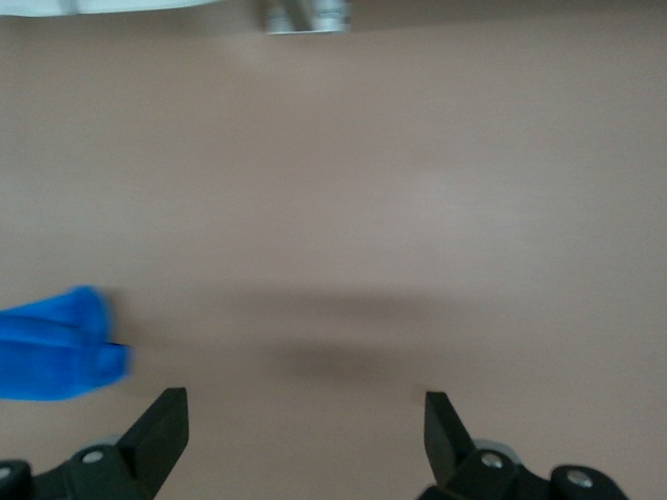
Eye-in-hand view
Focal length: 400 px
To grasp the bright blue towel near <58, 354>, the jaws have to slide left.
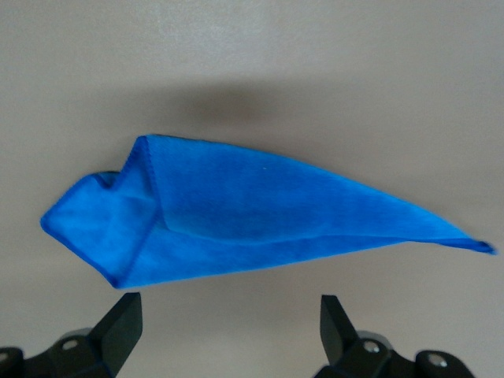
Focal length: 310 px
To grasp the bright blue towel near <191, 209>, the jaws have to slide left.
